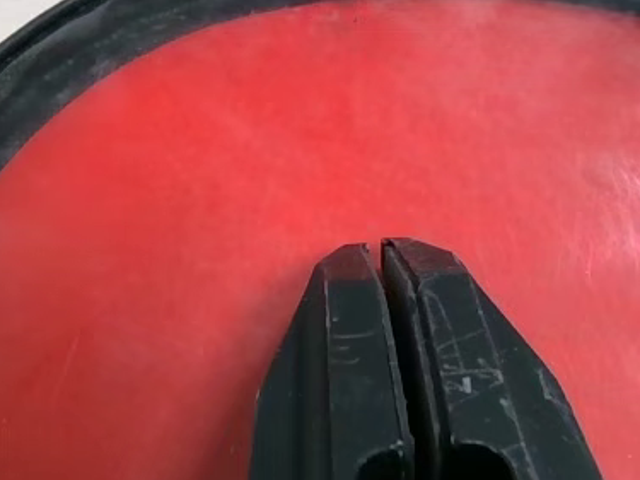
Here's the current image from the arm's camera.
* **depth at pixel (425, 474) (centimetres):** 6.5
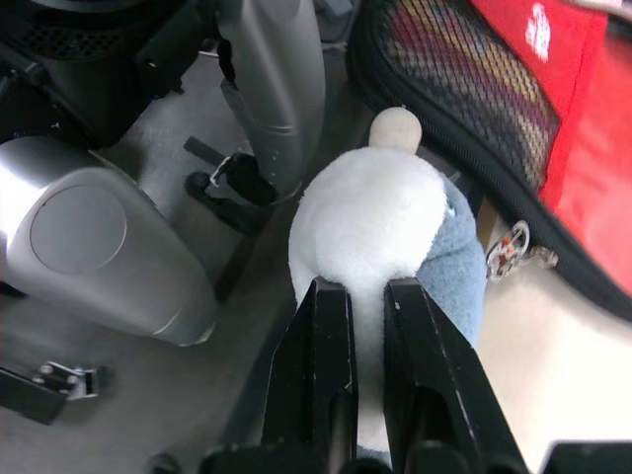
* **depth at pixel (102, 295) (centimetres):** 28.0
